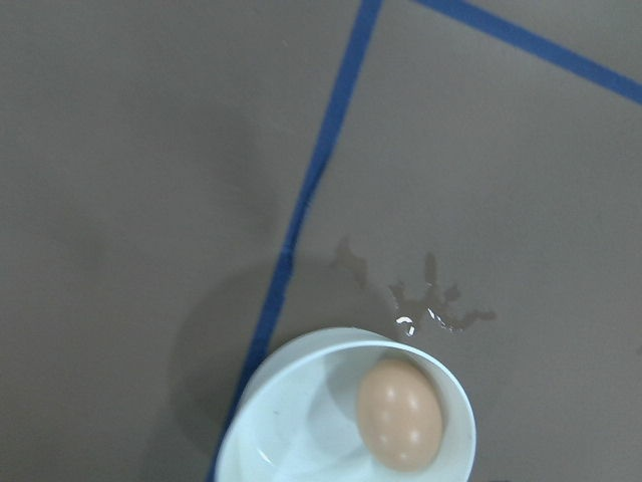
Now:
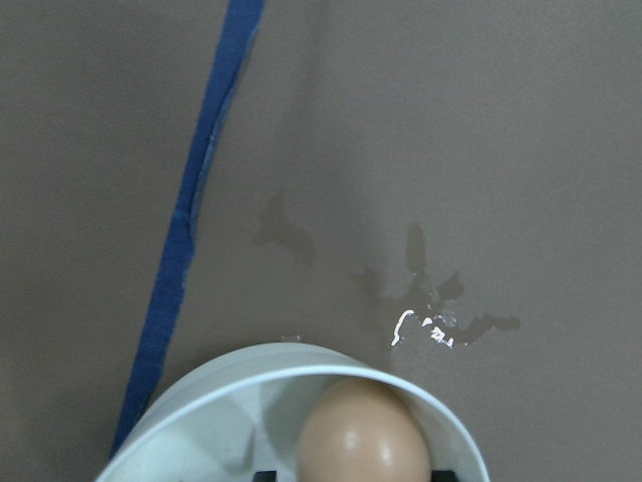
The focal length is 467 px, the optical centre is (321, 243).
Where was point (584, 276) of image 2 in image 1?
[536, 284]
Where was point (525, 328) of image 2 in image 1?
[498, 319]
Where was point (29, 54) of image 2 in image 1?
[200, 154]
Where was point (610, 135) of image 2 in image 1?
[551, 194]
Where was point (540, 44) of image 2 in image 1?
[508, 140]
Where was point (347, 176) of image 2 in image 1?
[389, 224]
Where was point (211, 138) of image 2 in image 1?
[307, 203]
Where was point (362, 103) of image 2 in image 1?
[399, 179]
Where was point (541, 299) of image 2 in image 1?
[509, 299]
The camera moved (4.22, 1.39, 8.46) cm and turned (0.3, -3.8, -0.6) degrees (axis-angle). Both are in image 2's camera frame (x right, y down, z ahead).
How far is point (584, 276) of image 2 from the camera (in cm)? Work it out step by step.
Match in image 1: (536, 284)
Lens distortion: small
With the camera's turn undone = (536, 284) rotated by (-0.3, 3.8, 0.6) degrees = (574, 290)
Parallax in y = 290 - 276 = 14 px
Pixels from centre = 290 - 243 = 47 px
Depth = (focal length · move down - pixels from centre · move ahead) / parallax = (467 · 1.39 - 47 · 8.46) / 14 = (649.13 - 397.62) / 14 = 251.51 / 14 = 18.0 cm
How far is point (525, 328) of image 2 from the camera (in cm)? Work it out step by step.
Match in image 1: (498, 319)
Lens distortion: small
With the camera's turn undone = (498, 319) rotated by (-0.3, 3.8, 0.6) degrees = (534, 326)
Parallax in x = 534 - 525 = 9 px, too small to triangulate
Estimated depth ≈ 17.6 cm
